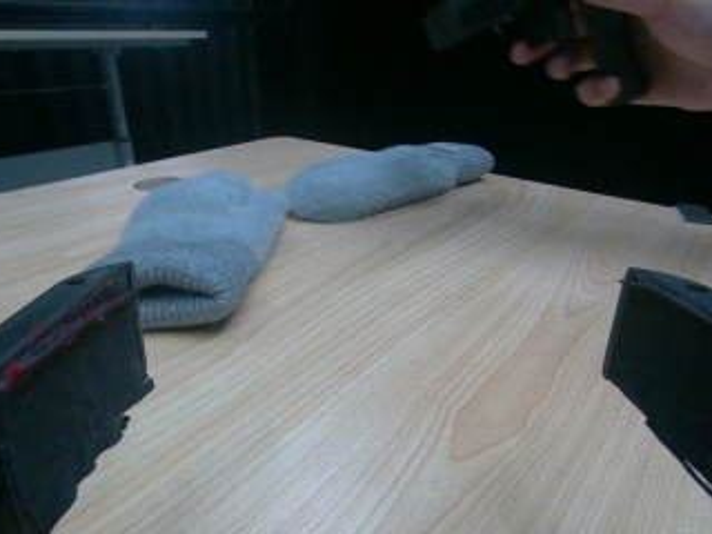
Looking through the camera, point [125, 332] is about 3.2 inches away.
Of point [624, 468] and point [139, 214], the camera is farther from point [139, 214].
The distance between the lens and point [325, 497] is 6.1 inches.
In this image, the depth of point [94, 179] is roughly 19.1 inches.
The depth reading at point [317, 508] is 5.9 inches.
